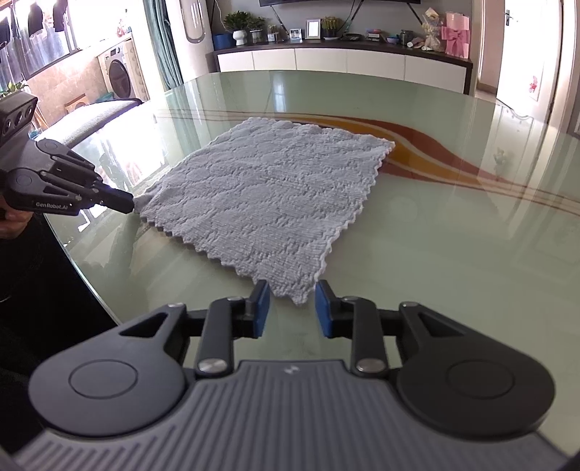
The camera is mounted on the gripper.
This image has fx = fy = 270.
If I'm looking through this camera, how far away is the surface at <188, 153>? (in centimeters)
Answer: Estimated at 34.5 centimeters.
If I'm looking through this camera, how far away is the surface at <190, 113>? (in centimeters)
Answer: Close to 48.5 centimeters.
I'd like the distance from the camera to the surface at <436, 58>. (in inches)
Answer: The surface at <436, 58> sits about 45.9 inches away.
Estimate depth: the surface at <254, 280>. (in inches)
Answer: Roughly 7.2 inches.
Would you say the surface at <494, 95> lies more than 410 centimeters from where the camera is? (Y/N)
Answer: N
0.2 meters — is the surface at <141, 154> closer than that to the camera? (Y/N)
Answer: N
